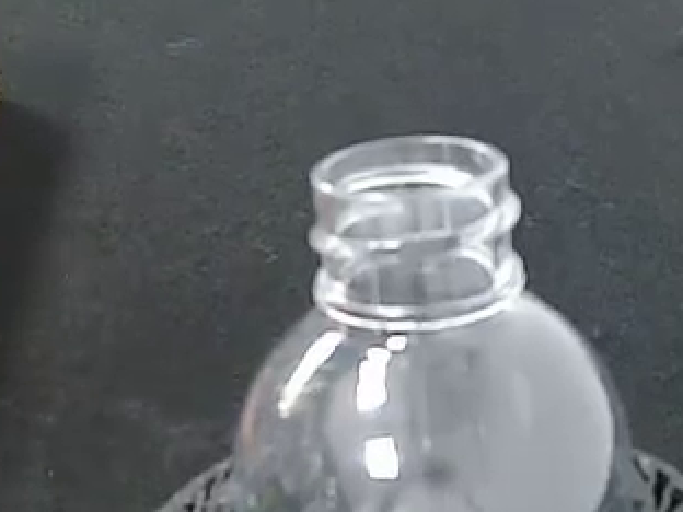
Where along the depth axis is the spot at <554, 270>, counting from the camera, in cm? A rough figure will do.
30 cm
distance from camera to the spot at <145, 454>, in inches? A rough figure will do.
10 in
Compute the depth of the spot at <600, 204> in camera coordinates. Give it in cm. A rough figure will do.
32 cm
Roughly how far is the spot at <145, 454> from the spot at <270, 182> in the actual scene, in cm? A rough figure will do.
11 cm
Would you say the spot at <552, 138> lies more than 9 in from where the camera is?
yes
